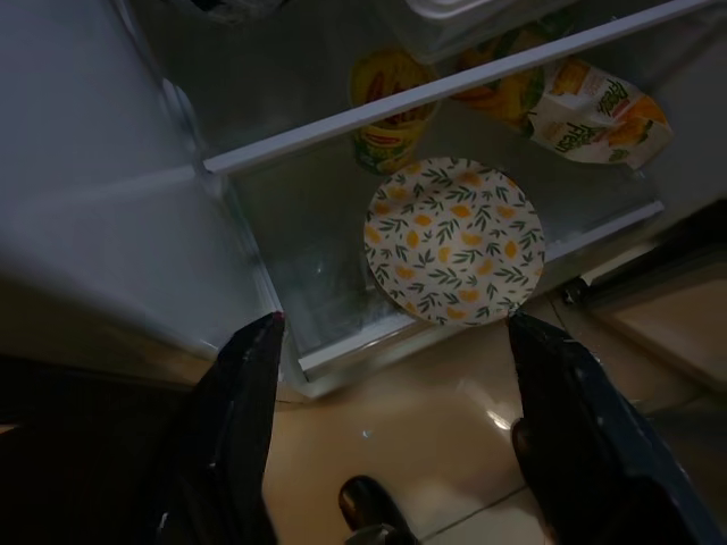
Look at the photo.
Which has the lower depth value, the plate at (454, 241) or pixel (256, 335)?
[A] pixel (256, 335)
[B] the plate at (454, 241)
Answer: [A]
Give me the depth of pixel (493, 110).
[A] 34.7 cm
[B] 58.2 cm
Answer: [A]
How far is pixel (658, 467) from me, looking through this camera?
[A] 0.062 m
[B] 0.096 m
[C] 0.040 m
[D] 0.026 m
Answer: [A]
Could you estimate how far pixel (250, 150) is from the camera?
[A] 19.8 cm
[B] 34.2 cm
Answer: [A]
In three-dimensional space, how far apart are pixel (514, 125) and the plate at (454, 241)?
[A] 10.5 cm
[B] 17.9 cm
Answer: [A]
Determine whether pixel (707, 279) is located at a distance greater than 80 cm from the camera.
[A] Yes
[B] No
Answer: [B]
